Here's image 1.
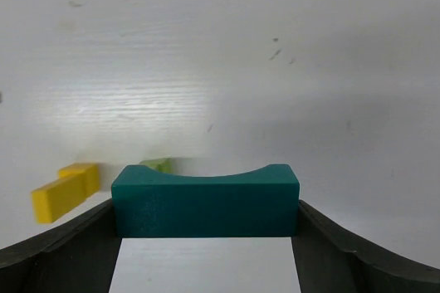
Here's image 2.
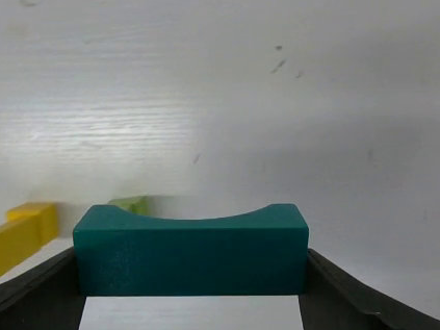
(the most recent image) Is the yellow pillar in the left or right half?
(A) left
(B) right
A
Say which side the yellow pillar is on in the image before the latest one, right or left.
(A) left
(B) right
A
